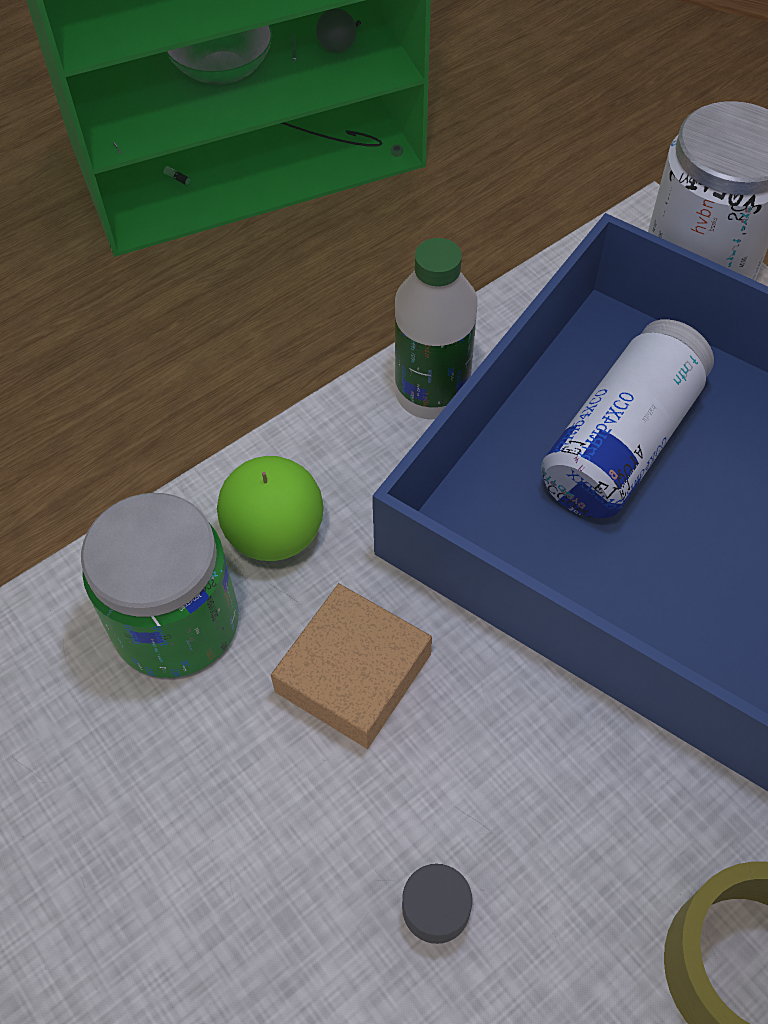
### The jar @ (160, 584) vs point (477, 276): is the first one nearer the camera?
Yes

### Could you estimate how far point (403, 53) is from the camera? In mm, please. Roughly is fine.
1837

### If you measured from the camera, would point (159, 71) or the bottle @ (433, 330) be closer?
bottle @ (433, 330)

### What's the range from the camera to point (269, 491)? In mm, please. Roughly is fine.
710

